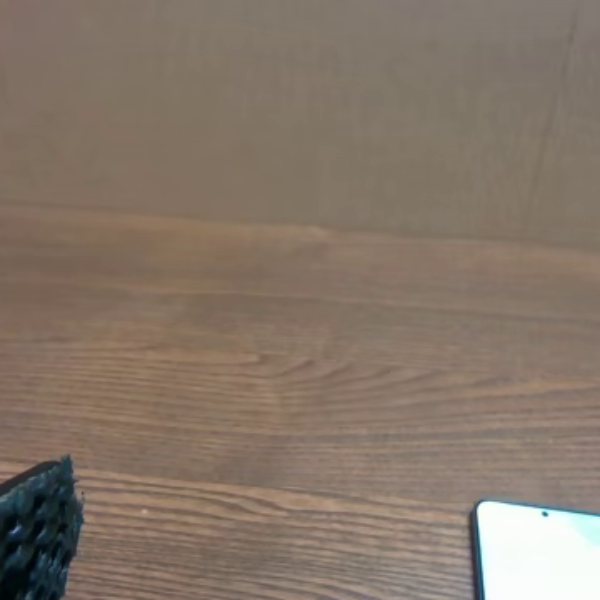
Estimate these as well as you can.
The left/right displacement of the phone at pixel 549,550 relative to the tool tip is 10.7 centimeters right.
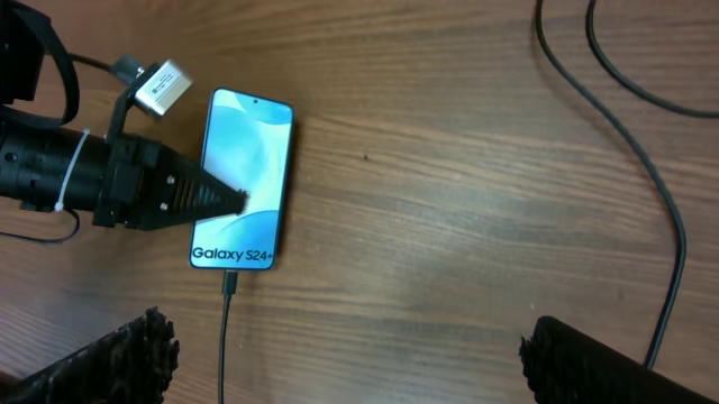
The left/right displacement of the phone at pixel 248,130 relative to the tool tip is 10.1 centimeters left.
